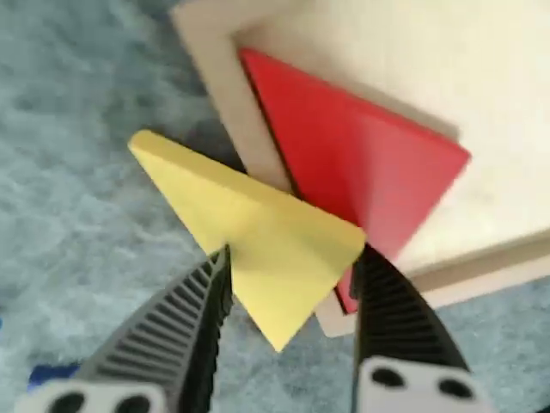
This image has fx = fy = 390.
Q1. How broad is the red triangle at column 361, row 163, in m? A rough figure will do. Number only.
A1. 0.03

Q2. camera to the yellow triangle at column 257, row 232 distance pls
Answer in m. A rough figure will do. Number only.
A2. 0.11

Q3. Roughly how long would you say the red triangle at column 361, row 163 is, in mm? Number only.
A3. 63

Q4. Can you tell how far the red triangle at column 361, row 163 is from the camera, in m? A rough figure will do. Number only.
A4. 0.11

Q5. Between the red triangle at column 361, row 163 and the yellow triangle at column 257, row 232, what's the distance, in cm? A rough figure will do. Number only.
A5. 4

